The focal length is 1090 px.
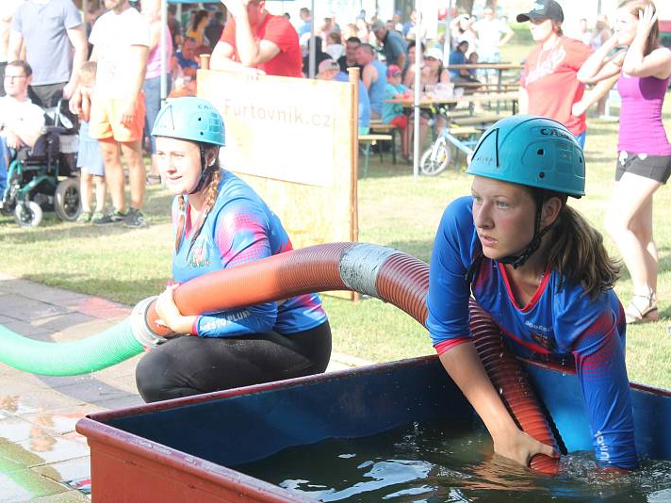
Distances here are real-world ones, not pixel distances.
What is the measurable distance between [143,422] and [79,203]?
29.5 feet

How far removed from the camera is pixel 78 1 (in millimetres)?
22749

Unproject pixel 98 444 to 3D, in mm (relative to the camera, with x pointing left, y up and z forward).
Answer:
(647, -526, 2988)

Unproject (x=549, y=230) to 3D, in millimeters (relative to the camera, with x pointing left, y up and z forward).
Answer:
(-660, 65, 3352)

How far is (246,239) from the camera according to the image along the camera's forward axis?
441cm

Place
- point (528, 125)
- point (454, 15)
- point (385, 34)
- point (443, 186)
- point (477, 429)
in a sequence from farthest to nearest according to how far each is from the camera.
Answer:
1. point (454, 15)
2. point (385, 34)
3. point (443, 186)
4. point (477, 429)
5. point (528, 125)

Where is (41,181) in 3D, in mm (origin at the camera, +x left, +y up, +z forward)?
(3108, 743, 11598)

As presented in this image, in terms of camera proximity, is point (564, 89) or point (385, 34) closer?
point (564, 89)

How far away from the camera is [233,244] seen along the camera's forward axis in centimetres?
442

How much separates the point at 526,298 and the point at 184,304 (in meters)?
1.54

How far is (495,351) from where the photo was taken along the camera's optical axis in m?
3.81

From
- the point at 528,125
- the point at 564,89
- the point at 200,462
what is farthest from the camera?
the point at 564,89

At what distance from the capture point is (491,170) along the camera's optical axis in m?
3.24

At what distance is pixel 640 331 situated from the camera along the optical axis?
7.36m

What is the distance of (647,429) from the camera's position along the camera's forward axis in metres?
3.71

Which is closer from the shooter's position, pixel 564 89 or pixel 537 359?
pixel 537 359

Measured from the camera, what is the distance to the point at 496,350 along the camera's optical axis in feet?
12.5

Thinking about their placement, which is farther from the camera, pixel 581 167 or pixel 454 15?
pixel 454 15

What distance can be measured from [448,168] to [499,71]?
734cm

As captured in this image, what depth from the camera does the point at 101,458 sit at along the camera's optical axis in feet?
9.85

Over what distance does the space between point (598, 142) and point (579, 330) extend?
683 inches

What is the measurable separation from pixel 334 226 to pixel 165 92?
5546 mm

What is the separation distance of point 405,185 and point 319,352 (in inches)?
402
